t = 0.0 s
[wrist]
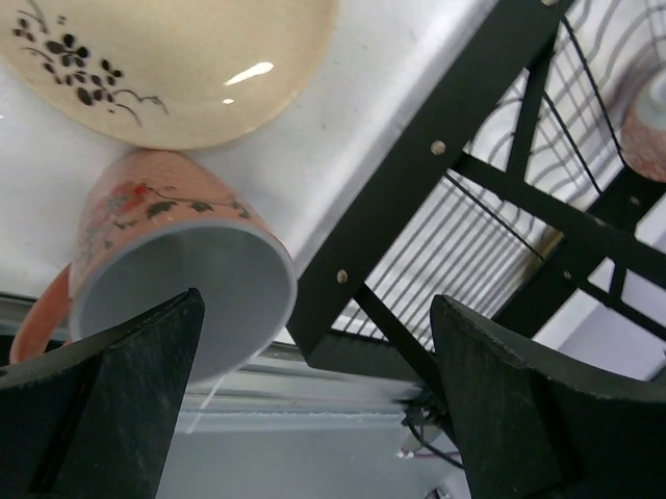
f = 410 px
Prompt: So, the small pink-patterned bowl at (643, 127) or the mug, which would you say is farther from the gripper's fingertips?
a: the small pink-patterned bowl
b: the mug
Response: a

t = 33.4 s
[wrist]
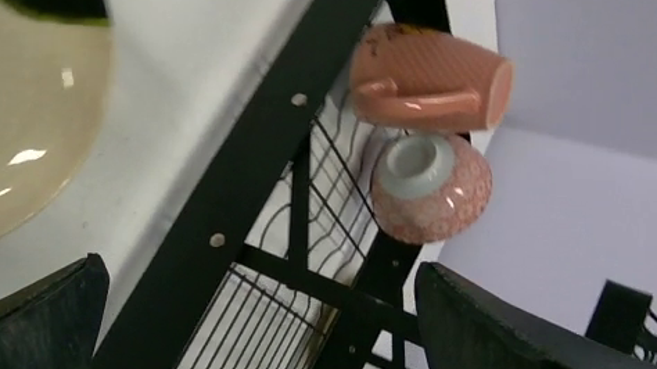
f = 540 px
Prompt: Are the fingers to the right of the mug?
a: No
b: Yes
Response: a

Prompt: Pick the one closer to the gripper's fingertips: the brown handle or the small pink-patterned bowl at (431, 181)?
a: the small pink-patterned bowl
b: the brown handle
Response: b

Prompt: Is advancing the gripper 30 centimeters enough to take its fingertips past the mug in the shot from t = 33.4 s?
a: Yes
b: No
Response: a

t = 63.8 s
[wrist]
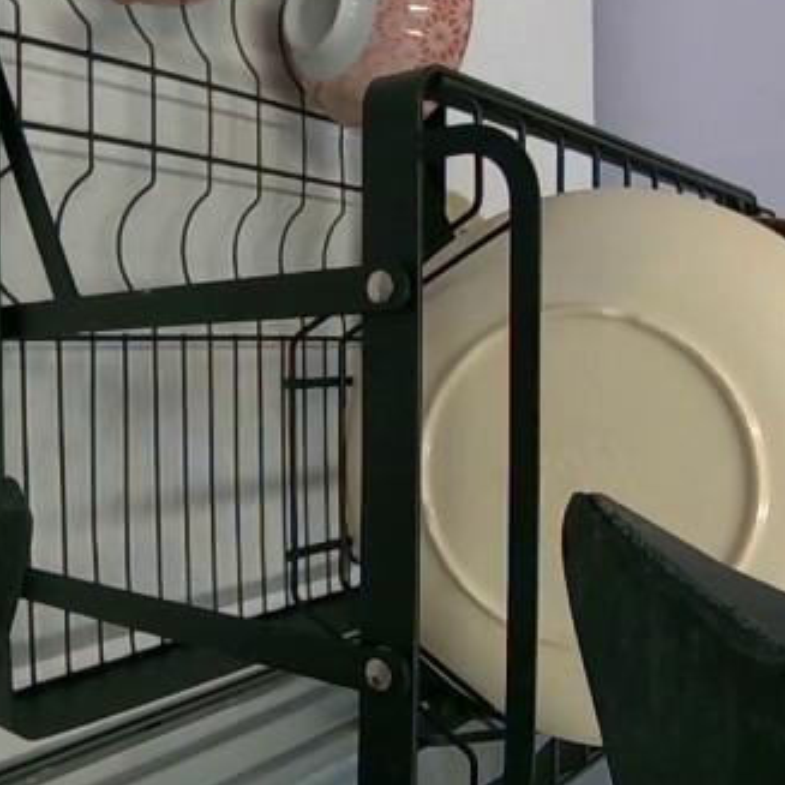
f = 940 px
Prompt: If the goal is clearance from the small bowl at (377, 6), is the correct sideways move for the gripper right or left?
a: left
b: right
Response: a

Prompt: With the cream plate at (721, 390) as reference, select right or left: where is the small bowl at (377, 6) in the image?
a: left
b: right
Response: a

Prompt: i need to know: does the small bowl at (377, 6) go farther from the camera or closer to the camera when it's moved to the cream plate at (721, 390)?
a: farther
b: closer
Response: b

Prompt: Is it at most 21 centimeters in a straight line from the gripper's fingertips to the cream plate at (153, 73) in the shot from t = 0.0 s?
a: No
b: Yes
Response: b

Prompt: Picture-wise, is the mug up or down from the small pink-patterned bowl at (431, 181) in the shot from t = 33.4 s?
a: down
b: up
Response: b

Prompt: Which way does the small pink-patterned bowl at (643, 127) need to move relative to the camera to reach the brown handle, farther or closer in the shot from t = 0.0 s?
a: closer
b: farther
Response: a

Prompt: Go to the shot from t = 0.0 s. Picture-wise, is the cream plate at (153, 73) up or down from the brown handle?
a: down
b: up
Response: b

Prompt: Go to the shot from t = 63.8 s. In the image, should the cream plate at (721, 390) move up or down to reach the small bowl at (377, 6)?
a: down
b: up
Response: b

